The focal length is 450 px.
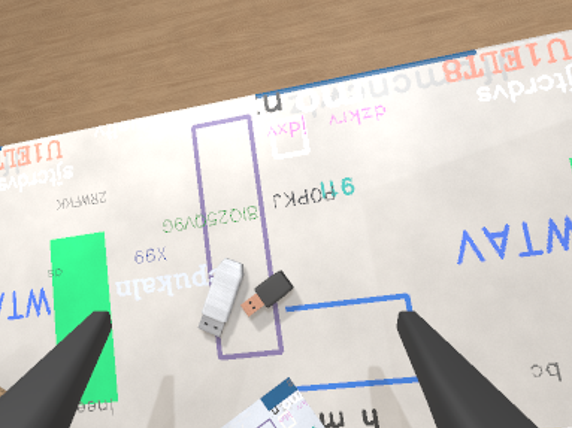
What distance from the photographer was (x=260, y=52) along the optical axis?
1.24 meters

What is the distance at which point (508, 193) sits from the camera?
0.832ft

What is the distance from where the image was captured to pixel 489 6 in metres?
1.17

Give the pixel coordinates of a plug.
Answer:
(268,293)

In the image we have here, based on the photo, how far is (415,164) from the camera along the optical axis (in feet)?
0.86

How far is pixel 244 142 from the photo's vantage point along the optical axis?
0.903ft

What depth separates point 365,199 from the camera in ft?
0.86

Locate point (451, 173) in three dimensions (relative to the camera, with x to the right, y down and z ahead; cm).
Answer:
(9.2, -2.3, 25.8)

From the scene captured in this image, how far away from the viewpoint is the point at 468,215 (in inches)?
10.06

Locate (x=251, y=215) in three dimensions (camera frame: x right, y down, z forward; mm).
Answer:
(-21, 0, 271)

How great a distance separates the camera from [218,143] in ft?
0.91
